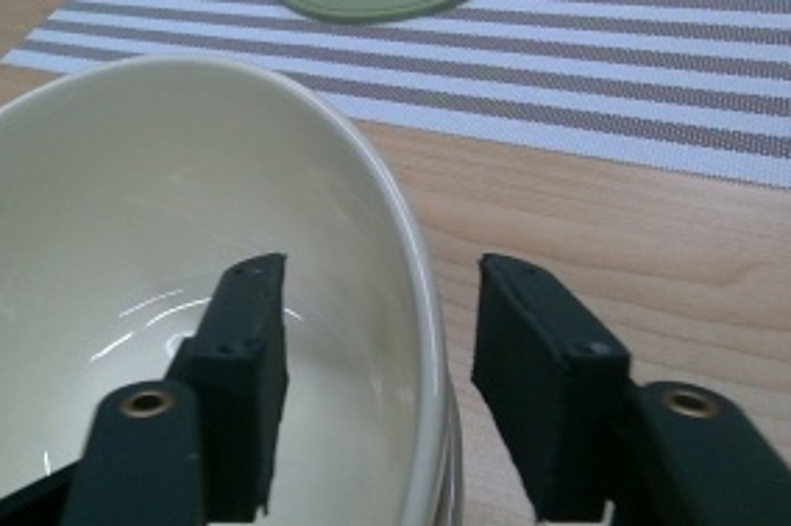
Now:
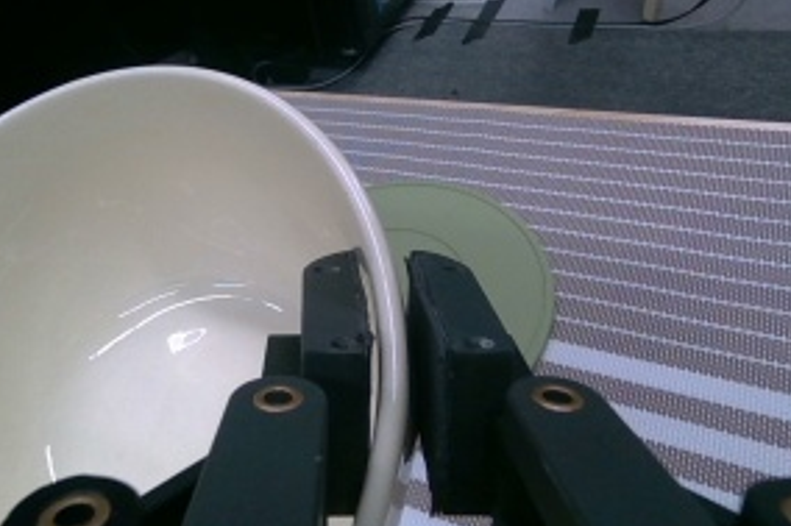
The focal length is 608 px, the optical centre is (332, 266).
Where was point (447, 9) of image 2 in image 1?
out of view
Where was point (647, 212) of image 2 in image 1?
out of view
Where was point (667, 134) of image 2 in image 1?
out of view
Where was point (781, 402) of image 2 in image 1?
out of view
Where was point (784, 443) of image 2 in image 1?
out of view
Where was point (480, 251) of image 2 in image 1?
out of view
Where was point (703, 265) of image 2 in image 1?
out of view
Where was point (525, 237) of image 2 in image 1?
out of view
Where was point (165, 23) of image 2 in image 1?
out of view
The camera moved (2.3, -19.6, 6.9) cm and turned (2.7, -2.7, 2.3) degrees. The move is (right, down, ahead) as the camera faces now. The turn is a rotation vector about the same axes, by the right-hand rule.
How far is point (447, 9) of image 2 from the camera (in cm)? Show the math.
In image 1: out of view, so can't triangulate
Depth by eye ≈ 170.1 cm
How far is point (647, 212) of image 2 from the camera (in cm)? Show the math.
In image 1: out of view, so can't triangulate
Depth by eye ≈ 29.7 cm
